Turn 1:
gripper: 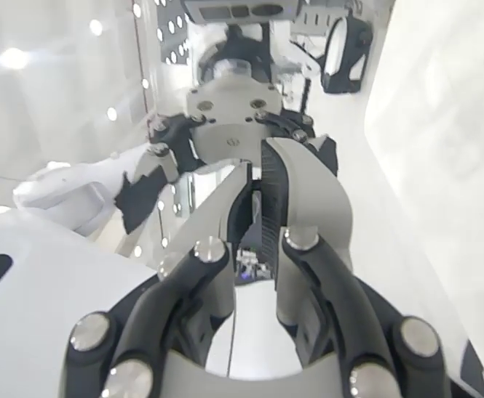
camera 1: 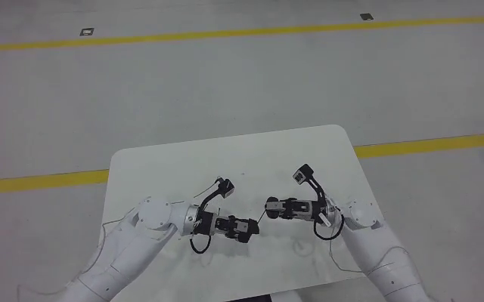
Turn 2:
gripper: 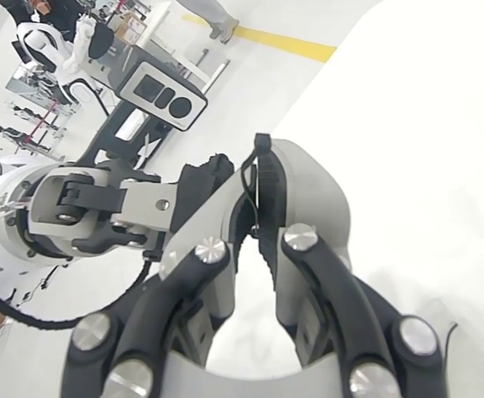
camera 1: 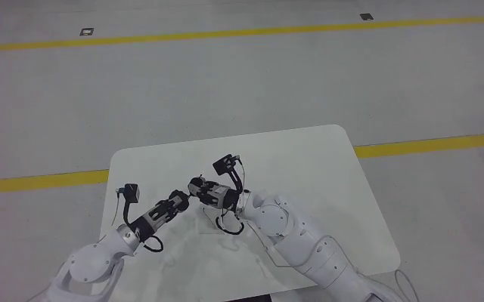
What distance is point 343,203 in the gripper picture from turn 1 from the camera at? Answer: Around 9.8 cm.
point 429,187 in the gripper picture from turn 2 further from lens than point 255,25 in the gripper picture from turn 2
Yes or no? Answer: No.
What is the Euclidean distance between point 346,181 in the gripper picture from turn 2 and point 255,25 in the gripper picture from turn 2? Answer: Around 257.9 cm.
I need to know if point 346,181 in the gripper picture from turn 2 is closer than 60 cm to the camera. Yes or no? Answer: Yes.
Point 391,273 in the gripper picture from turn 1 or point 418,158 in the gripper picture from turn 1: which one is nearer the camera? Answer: Point 418,158 in the gripper picture from turn 1.
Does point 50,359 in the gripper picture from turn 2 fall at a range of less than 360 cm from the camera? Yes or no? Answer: Yes.
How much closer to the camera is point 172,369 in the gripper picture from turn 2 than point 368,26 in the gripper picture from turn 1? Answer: 249.7 cm.
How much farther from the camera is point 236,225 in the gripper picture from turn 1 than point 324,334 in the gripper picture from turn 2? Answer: 3.0 cm.
